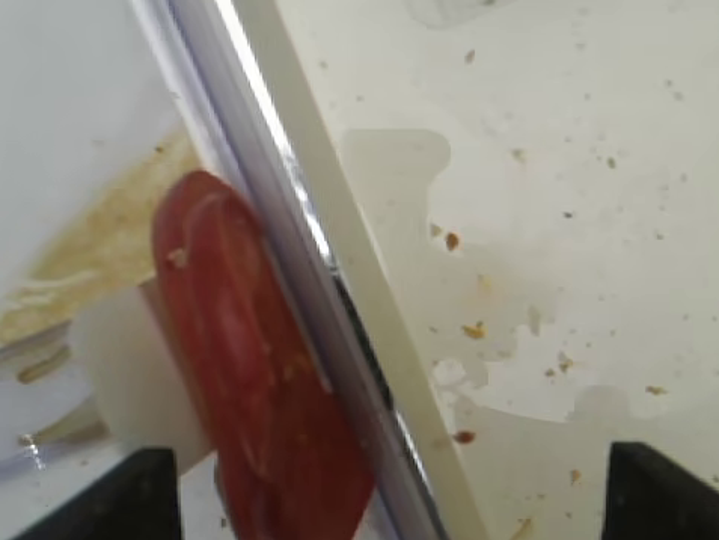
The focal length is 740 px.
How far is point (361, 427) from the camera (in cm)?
18.5
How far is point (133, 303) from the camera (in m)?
0.15
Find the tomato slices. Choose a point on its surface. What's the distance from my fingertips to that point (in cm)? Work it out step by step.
Where the fingertips would meet: pixel (393, 497), depth: about 12.1 cm
Tomato slices: pixel (263, 395), depth: about 14.7 cm
Ahead = object depth - fingertip depth = 14.7 - 12.1 = 2.6 cm
Right of the fingertips: about -2.6 cm
Down from the fingertips: about -1.4 cm
Straight-line distance = sqrt(ahead^2 + right^2 + down^2) = sqrt(2.6^2 + (-2.6)^2 + (-1.4)^2) = 3.9 cm
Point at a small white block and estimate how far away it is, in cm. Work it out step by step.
Position in the image: (134, 376)
Edges: (95, 401), (180, 371)
Apparent size = sqrt((180 - 95)^2 + (401 - 371)^2) = 90 px
Physical size: about 1.9 cm
Depth = focal length * physical size / apparent size = 740 * 1.9 / 90 = 15.6 cm
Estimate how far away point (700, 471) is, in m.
0.21
